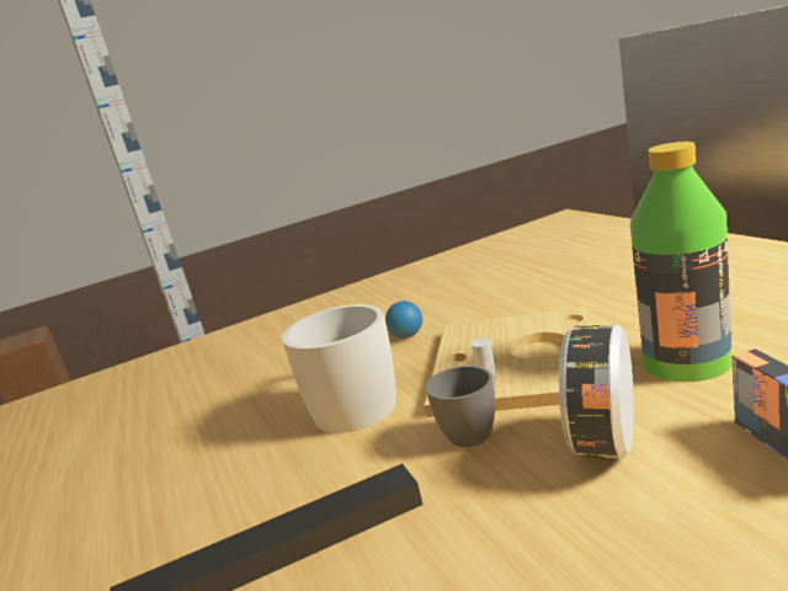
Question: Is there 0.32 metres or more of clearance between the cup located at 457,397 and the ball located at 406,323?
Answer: no

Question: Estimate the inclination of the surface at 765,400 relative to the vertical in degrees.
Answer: around 0°

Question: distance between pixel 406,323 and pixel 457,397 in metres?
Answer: around 0.22 metres

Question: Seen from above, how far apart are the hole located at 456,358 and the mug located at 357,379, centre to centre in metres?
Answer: around 0.10 metres

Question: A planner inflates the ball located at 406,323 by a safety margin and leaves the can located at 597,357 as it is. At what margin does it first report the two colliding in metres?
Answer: around 0.23 metres

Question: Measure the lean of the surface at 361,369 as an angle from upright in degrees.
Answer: around 2°

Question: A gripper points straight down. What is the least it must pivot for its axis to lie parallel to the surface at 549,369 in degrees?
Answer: around 90°

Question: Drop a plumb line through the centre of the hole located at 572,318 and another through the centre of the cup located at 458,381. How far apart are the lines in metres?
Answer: around 0.19 metres

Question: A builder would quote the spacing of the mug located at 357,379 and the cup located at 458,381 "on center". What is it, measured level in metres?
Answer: around 0.12 metres

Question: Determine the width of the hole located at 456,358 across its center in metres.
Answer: around 0.02 metres

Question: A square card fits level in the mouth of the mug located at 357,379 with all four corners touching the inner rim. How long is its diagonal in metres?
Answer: around 0.08 metres

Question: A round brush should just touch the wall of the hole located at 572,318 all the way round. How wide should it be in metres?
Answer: around 0.02 metres

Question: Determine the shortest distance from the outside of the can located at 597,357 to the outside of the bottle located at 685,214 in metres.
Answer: around 0.05 metres

